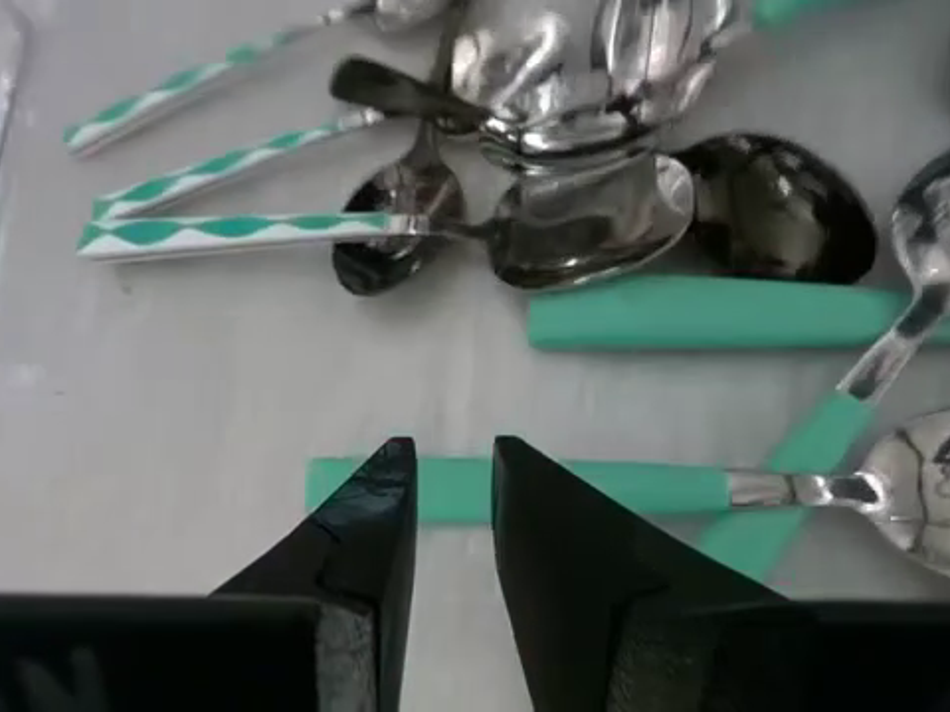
### If every pixel's x is replaced by image width minus x, does the teal-and-white patterned handle at pixel (x=117, y=240) then sit to the left or right of the teal handle at pixel (x=654, y=309)?
right

### If the teal-and-white striped handle at pixel (x=149, y=196) were pulled directly toward the teal handle at pixel (x=654, y=309), would it move to the left or right in the image?
right

### A hand reaching in from which edge of the photo is less likely to knock the teal-and-white striped handle at pixel (x=149, y=196), right or left?
right

